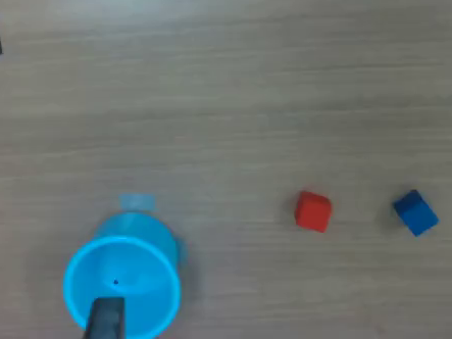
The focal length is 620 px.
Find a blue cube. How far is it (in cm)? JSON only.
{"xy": [416, 212], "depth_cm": 54.1}
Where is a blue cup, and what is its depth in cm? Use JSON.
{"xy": [122, 283], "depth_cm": 60.0}
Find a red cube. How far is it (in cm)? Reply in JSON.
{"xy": [312, 210], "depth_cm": 54.9}
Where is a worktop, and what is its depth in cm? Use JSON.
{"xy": [257, 52], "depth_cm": 54.9}
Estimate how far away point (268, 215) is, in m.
0.58
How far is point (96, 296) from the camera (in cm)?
58.1
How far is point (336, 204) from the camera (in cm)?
57.3
